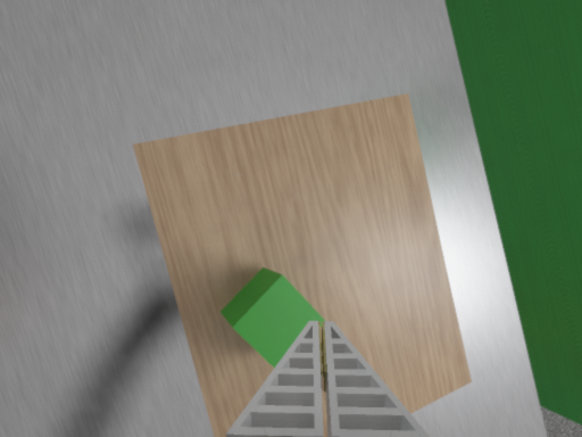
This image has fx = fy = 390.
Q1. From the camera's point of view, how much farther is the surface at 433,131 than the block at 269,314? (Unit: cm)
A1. 10.5

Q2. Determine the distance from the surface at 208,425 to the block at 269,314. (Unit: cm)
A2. 10.7

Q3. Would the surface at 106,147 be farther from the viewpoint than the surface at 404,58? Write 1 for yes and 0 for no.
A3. 0

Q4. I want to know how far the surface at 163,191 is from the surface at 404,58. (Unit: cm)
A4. 24.2

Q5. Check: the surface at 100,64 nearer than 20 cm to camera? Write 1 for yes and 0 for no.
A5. 0

